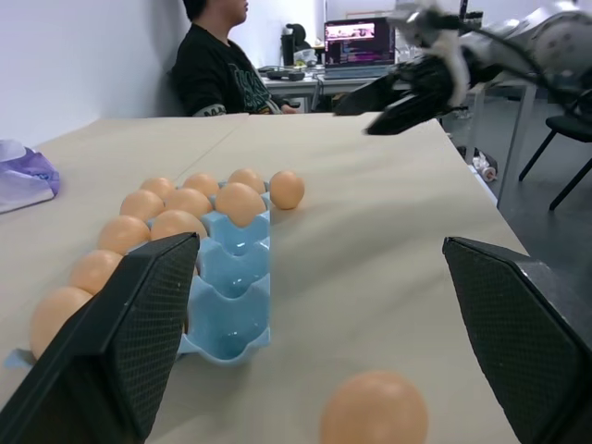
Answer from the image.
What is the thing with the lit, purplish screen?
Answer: It is an open laptop sitting on a table in the background.
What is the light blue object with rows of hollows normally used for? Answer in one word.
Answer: Storage
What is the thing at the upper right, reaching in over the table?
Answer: A robot arm with a gripper
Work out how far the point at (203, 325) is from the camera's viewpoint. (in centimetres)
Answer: The range from the camera to the point at (203, 325) is 20.6 centimetres.
